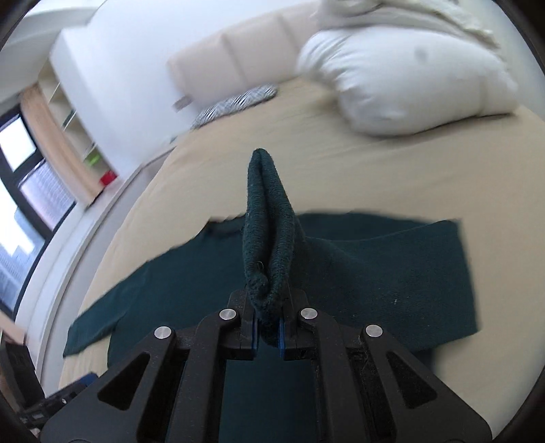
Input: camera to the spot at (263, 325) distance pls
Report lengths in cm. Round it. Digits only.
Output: 8
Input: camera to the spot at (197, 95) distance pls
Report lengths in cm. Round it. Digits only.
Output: 152
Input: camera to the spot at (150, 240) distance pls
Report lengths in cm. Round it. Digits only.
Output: 39
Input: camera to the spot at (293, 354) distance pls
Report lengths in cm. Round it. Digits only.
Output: 7
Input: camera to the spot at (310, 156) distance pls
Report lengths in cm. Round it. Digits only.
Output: 41
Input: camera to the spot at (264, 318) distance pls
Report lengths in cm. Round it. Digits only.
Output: 8
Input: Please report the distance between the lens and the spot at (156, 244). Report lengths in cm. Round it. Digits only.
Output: 37
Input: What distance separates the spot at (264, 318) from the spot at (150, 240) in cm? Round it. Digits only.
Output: 40
